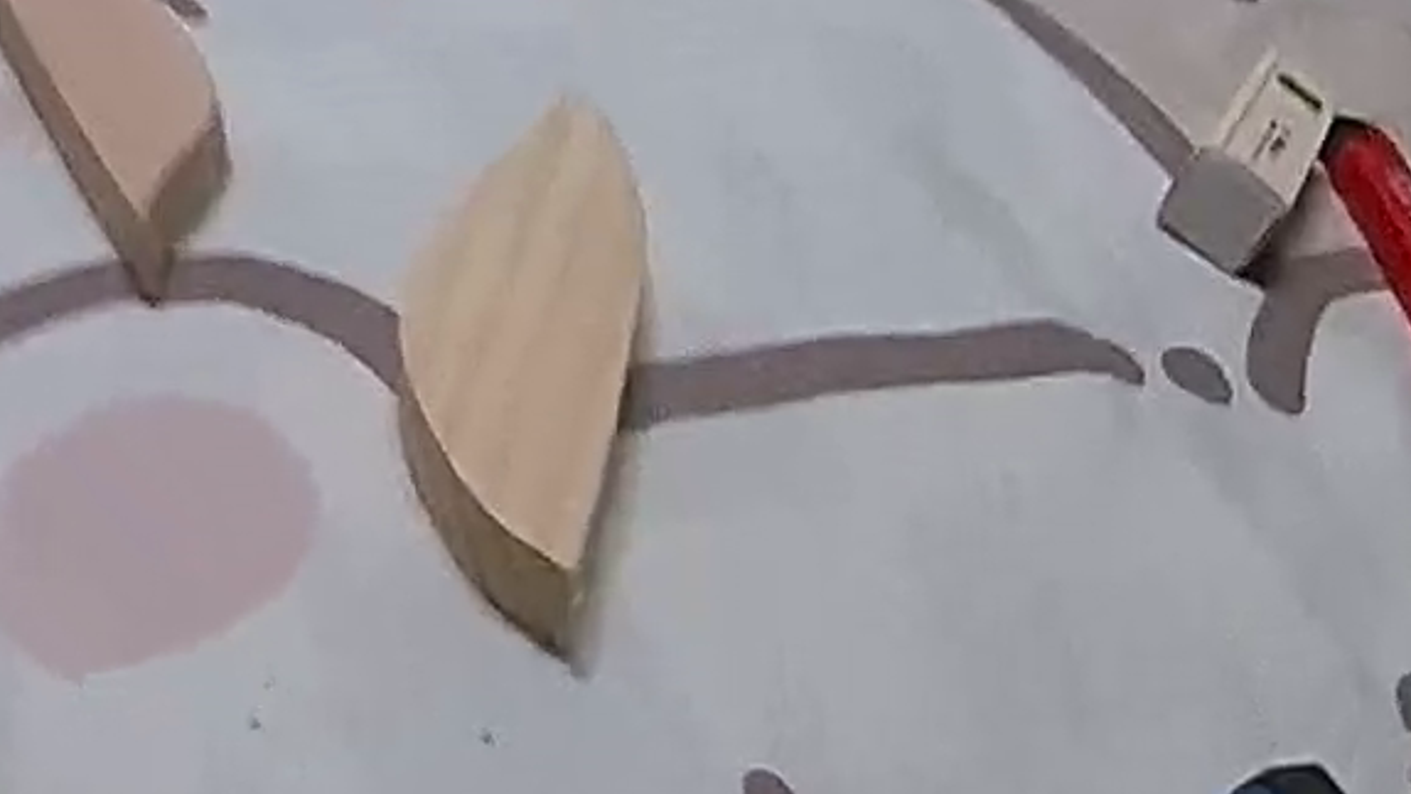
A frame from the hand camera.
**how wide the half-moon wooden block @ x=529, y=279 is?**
Best guess: 3 centimetres.

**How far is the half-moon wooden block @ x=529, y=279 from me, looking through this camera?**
That's 21 centimetres.

